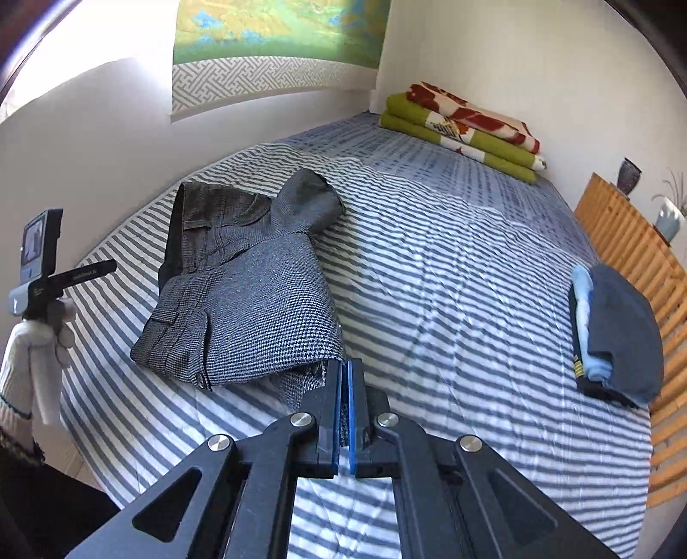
the spot at <365, 487> further than 50 cm from cam
No
Which is farther out, the spot at <470, 148> or the spot at <276, 147>? Reply in plain English.
The spot at <470, 148> is farther.
Which of these two is further from the camera: the spot at <538, 480>, the spot at <200, 236>? Reply in plain English.
The spot at <200, 236>.
Say which is nearer to the lens: the spot at <570, 241> or the spot at <415, 259>. Reply in plain English.
Should be the spot at <415, 259>.
Judging from the image, how far is the spot at <415, 259> from the spot at <470, 148>? Reply in plain English.
About 109.0 cm apart.
Could you work out the distance between the spot at <570, 241> and the spot at <365, 487>? Reply in plain English.
109.4 cm
